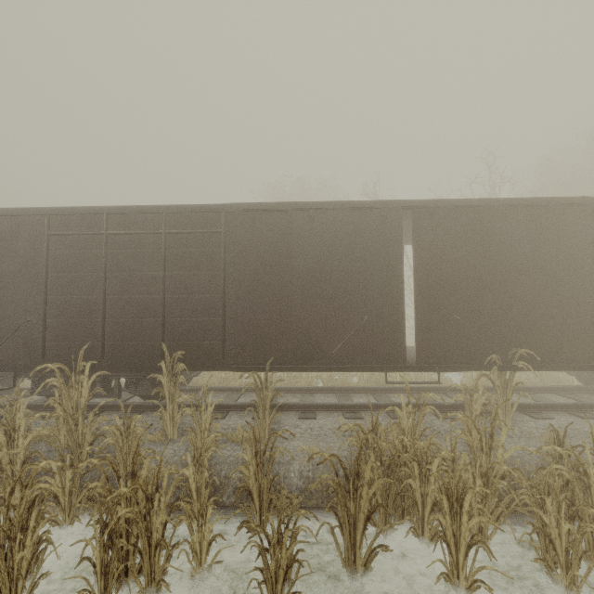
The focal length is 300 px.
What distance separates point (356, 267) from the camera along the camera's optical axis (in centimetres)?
644

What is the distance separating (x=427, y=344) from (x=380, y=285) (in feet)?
5.23

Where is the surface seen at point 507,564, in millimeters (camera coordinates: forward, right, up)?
(4004, 2834, -3610)

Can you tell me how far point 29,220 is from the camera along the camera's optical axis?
6719 mm

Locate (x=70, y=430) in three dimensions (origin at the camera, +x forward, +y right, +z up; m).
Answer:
(5.14, -3.93, -2.31)

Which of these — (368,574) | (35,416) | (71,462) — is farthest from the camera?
(35,416)

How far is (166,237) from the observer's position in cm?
661

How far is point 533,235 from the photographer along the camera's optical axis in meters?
6.41

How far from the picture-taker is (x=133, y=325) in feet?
21.4

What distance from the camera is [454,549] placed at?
136 inches

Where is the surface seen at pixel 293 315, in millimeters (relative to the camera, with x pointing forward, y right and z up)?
(6422, -70, -391)

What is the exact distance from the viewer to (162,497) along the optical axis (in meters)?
3.58

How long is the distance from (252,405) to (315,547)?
327cm

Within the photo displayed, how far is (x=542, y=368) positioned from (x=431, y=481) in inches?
160

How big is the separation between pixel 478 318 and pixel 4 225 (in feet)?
35.1

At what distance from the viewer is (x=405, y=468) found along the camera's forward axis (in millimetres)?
4164

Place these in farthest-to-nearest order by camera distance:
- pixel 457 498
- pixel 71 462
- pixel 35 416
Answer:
pixel 35 416 → pixel 71 462 → pixel 457 498

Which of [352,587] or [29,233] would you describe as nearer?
[352,587]

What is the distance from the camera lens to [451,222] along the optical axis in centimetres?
644

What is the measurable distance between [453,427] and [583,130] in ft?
101

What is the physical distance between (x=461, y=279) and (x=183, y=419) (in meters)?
6.86

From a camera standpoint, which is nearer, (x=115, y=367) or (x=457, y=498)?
(x=457, y=498)

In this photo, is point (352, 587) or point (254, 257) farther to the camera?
point (254, 257)
